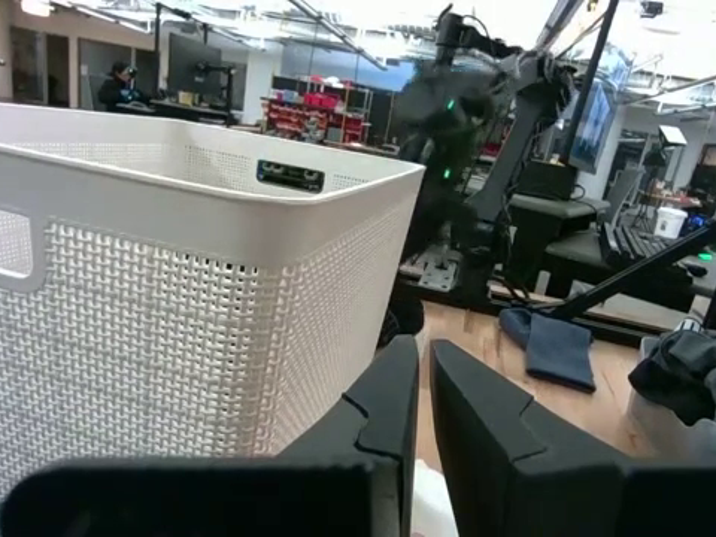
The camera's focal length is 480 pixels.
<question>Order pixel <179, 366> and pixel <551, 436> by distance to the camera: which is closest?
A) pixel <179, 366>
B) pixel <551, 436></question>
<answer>B)</answer>
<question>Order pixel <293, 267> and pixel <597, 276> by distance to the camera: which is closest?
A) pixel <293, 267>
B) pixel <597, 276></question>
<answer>A)</answer>
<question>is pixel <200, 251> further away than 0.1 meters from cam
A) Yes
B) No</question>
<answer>A)</answer>
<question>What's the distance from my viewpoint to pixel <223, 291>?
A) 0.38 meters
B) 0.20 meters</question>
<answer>B)</answer>
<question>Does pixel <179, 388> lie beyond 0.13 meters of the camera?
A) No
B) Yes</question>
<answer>B)</answer>
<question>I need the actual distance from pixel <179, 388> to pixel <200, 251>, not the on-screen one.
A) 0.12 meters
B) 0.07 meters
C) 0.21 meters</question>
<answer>B)</answer>
